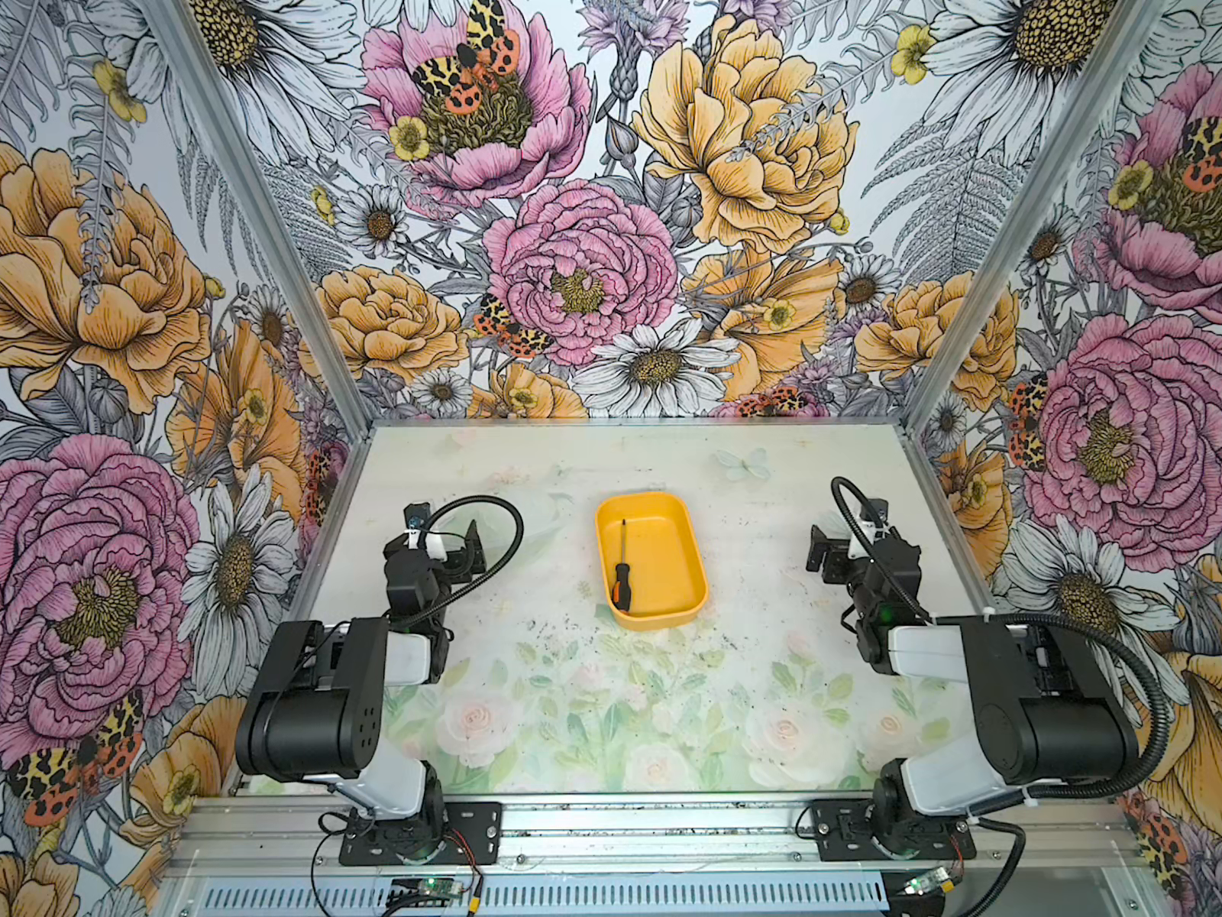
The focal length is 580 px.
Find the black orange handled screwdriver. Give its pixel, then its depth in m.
(622, 598), 0.958 m
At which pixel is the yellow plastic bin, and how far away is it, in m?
(654, 534), 1.056 m
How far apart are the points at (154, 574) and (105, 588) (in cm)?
6.7
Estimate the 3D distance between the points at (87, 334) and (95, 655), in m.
0.35
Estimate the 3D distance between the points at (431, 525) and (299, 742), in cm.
36.7
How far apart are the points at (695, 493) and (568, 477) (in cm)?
25.1
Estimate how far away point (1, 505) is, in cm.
53.5
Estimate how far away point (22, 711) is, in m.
0.56
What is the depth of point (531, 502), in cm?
110.2
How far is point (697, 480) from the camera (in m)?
1.15
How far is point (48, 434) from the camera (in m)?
0.58
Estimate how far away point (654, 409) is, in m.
1.27
